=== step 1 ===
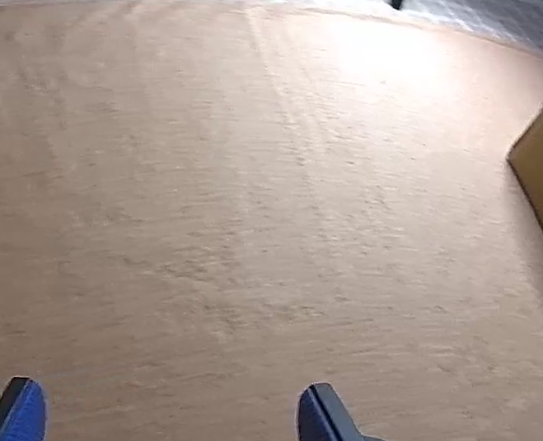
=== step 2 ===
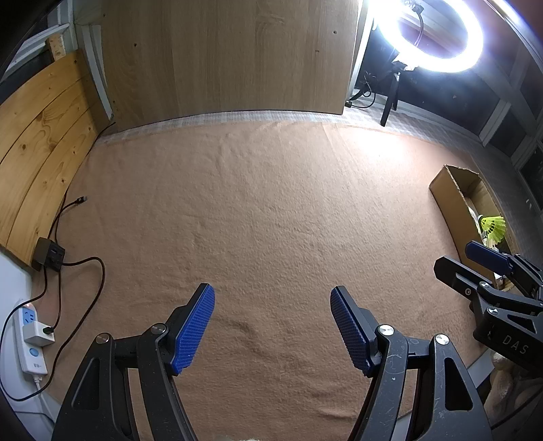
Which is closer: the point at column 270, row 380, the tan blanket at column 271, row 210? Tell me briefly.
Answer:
The point at column 270, row 380 is nearer.
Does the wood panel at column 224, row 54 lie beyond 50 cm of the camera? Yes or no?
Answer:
no
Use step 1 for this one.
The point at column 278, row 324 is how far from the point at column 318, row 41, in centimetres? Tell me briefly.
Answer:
Best guess: 26 cm.
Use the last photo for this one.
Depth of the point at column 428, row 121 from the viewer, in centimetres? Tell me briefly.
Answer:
Depth: 53 cm.
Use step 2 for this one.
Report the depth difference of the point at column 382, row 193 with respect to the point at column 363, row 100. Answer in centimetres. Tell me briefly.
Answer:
Depth difference is -19 cm.
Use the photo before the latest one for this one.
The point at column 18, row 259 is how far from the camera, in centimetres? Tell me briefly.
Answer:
23 cm.
